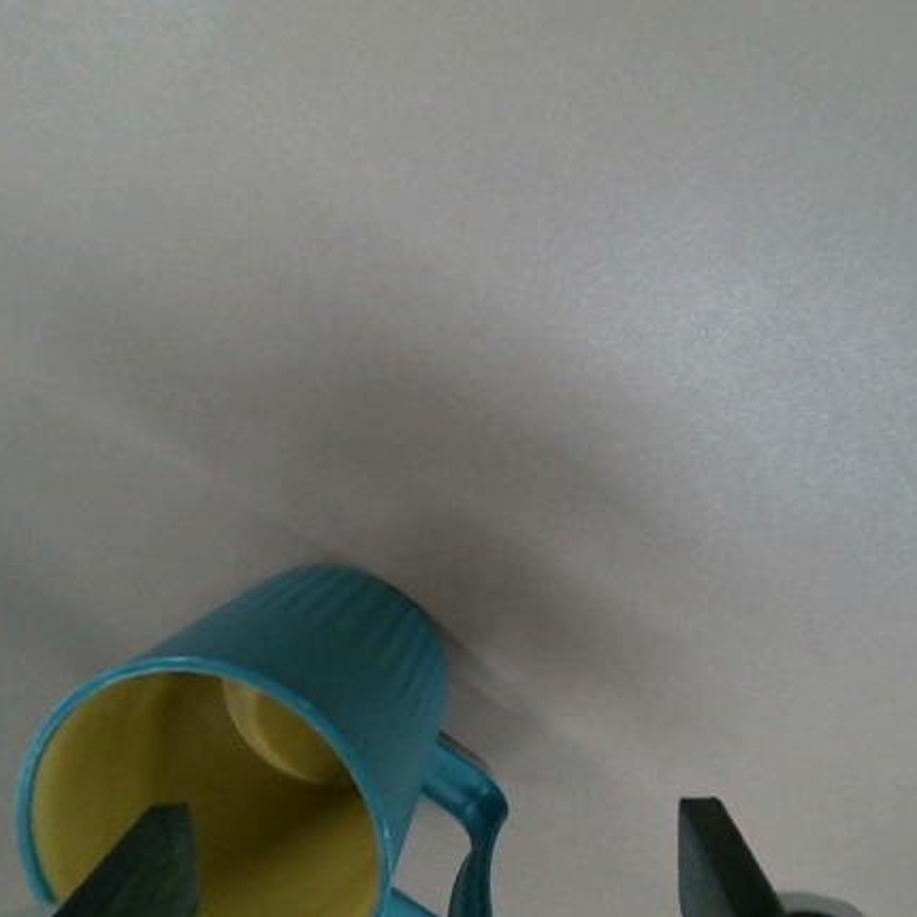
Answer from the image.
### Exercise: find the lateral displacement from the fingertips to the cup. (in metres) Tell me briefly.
0.047 metres to the left, more or less.

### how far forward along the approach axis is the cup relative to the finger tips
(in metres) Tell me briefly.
Approximately 0.093 metres.

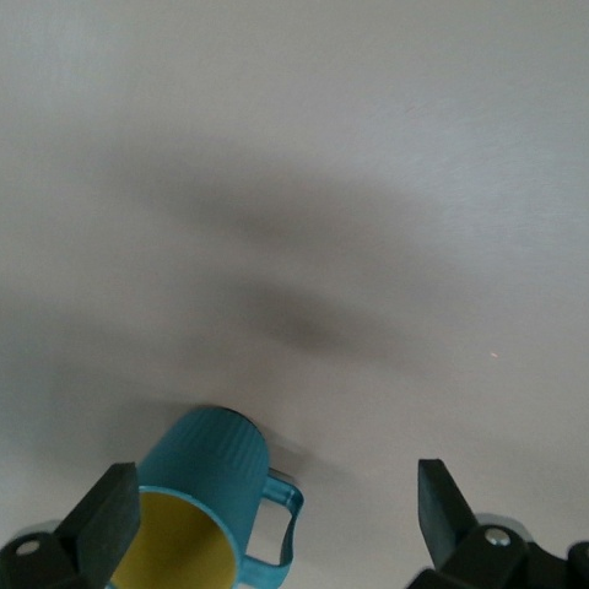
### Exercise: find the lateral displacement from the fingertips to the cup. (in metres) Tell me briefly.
0.044 metres to the left, more or less.

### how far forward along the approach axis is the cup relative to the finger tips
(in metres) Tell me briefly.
Approximately 0.082 metres.

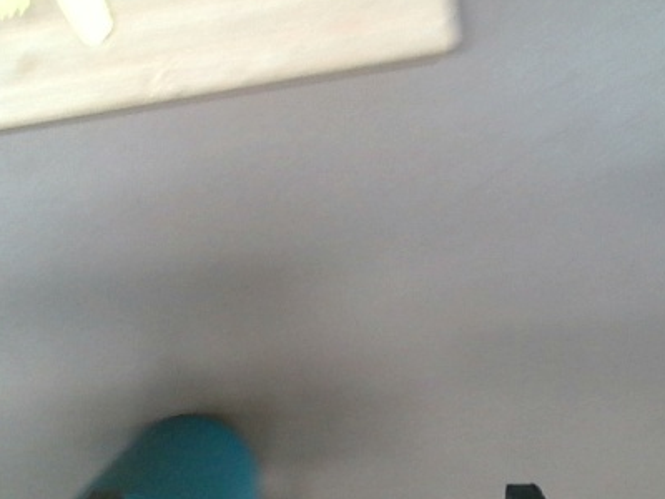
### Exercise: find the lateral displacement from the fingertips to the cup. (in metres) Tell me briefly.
0.068 metres to the left, more or less.

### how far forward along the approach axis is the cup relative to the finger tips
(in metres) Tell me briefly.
Approximately 0.123 metres.

